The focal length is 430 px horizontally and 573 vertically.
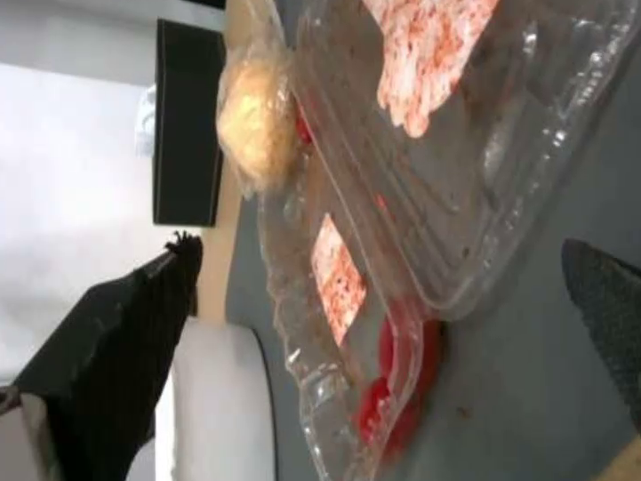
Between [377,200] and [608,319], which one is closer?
[608,319]

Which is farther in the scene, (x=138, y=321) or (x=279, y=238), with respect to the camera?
(x=279, y=238)

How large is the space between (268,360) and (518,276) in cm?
30.9

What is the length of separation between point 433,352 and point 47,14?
0.820m

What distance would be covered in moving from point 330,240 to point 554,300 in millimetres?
152

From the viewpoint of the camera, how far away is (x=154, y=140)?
0.655 metres

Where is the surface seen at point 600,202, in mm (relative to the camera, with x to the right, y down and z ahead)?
(82, -8, 121)

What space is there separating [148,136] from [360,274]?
0.568m

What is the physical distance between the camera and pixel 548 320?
137 millimetres

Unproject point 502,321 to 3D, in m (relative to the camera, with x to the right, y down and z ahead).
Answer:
(0.067, 0.022, 0.155)

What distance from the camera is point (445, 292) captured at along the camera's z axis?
182mm

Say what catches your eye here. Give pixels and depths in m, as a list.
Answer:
- tray (454, 134): 0.178 m

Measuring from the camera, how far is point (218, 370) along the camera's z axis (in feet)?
1.299

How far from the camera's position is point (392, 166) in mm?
217

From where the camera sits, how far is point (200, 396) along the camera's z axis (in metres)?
0.370

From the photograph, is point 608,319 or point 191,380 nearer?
point 608,319

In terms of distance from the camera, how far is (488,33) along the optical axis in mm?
162

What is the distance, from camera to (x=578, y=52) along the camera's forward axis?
0.420 ft
